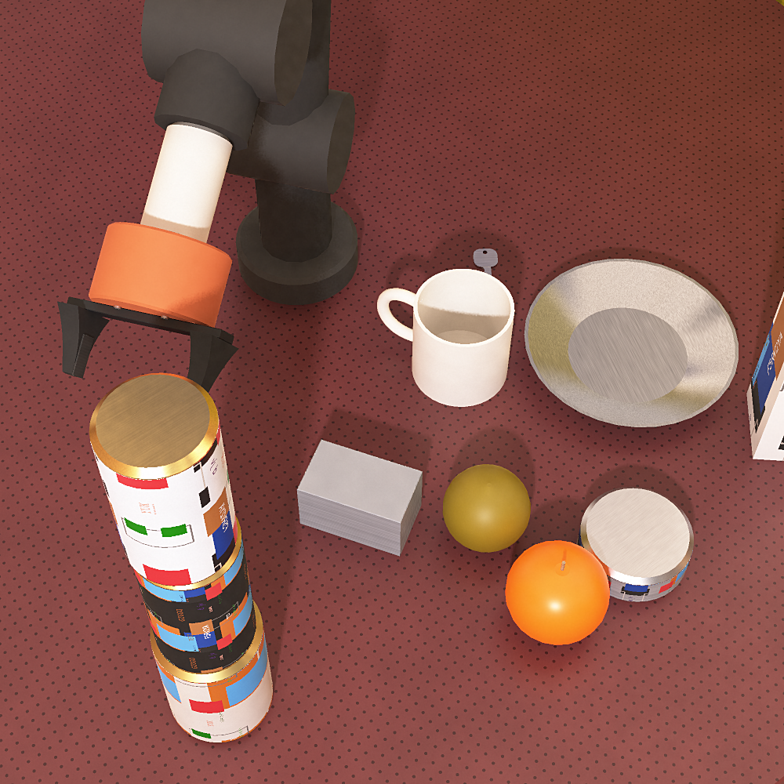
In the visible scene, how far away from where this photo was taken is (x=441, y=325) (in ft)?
3.865

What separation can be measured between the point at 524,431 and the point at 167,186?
0.398m

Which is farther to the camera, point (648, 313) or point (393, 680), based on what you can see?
point (648, 313)

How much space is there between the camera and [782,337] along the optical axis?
104.3cm

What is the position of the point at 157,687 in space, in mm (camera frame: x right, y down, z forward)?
(-170, 213, 1000)

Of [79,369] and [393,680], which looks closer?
[79,369]

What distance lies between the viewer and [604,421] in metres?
1.108

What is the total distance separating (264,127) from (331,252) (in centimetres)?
15.7

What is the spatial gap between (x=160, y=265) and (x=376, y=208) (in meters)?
0.464

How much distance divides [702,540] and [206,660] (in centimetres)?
41.5

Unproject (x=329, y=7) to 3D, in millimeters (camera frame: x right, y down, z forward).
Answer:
(-46, -286, 1029)

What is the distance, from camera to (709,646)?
1.021 metres

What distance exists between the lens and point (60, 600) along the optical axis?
3.413ft

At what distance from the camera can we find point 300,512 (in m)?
1.065

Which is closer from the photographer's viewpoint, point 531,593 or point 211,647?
point 211,647

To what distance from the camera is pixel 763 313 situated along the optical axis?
1.205m

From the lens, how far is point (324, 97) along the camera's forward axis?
1.074 metres
